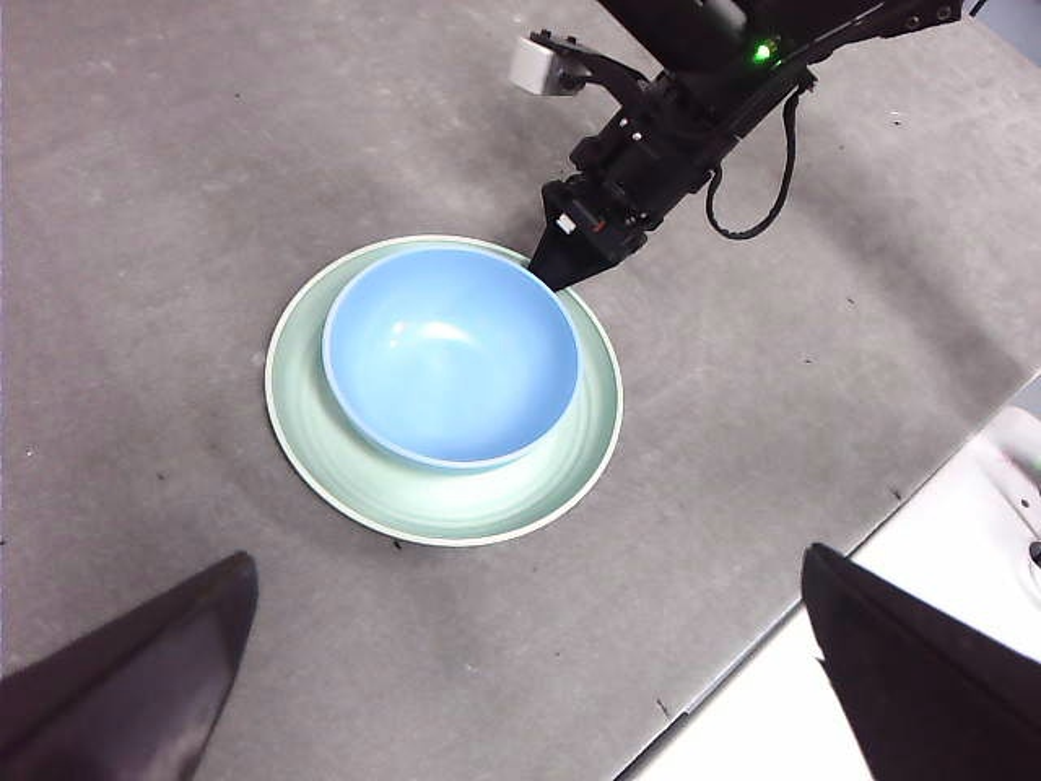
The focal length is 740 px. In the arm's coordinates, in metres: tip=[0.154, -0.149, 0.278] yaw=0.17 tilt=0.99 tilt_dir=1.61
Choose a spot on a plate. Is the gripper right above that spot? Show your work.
Plate: pixel (413, 503)
Where the gripper would land: below the image
Error right in the image: about -0.016 m
Error up in the image: about 0.133 m
Image right, in the arm's axes = (cos(yaw), sin(yaw)) = (cos(0.17), sin(0.17)) = (0.986, 0.169)
Image up, in the arm's axes = (-sin(yaw), cos(yaw)) = (-0.169, 0.986)
Move = error right * image right + error up * image up = -0.016 * (0.986, 0.169) + 0.133 * (-0.169, 0.986) = (-0.038, 0.128) m
Goal = tip + move = (0.154, -0.149) + (-0.038, 0.128) = (0.116, -0.021) m
Length of the move = sqrt((-0.038)^2 + 0.128^2) = 0.134 m
Lined up (within 0.02 m)? 0.134 >= 0.02, so no
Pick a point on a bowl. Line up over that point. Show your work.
Bowl: pixel (449, 349)
Where the gripper would land: below the image
Error right in the image: about -0.005 m
Error up in the image: about 0.233 m
Image right, in the arm's axes = (cos(yaw), sin(yaw)) = (cos(0.17), sin(0.17)) = (0.986, 0.169)
Image up, in the arm's axes = (-sin(yaw), cos(yaw)) = (-0.169, 0.986)
Move = error right * image right + error up * image up = -0.005 * (0.986, 0.169) + 0.233 * (-0.169, 0.986) = (-0.044, 0.229) m
Goal = tip + move = (0.154, -0.149) + (-0.044, 0.229) = (0.110, 0.080) m
Length of the move = sqrt((-0.044)^2 + 0.229^2) = 0.233 m
Lined up to begin with (within 0.02 m)? 0.233 >= 0.02, so no
